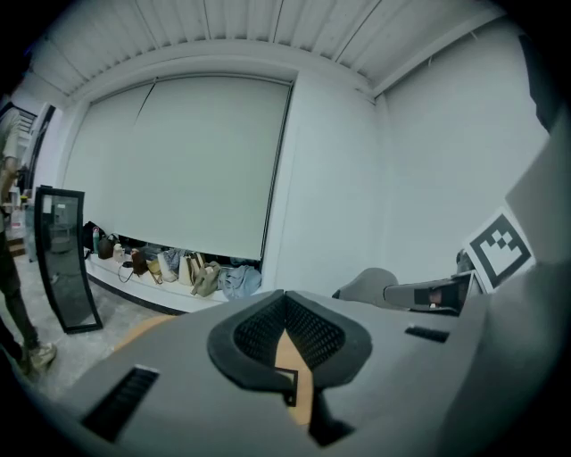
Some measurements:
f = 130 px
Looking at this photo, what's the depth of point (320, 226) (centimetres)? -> approximately 112.4 cm
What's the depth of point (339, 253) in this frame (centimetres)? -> approximately 118.2 cm
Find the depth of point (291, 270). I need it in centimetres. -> approximately 109.2 cm
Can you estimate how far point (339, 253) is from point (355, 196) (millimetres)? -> approximately 551 mm
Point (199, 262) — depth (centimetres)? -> approximately 108.0 cm
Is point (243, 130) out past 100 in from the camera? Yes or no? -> no
